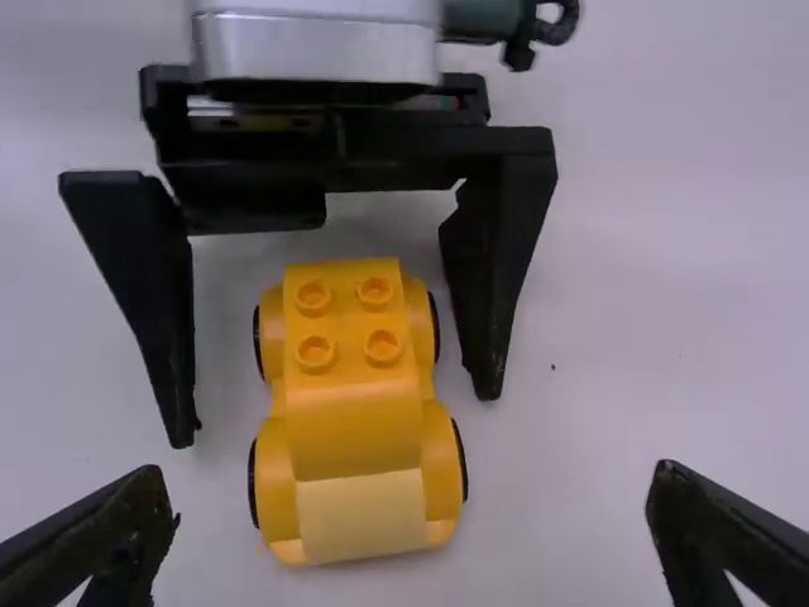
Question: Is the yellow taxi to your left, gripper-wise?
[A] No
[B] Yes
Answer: [B] Yes

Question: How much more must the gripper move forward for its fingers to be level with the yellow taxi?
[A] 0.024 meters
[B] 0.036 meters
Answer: [A] 0.024 meters

